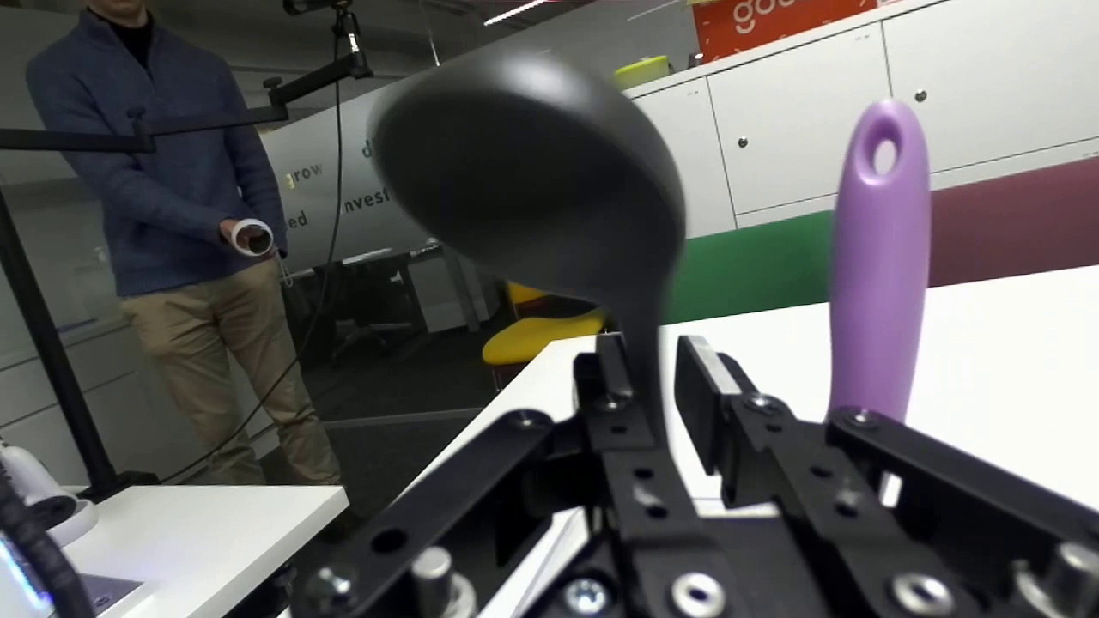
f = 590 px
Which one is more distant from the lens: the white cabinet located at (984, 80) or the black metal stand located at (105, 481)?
white cabinet
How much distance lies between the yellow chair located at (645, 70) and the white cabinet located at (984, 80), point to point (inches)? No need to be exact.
33
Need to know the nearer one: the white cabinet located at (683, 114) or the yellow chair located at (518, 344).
white cabinet
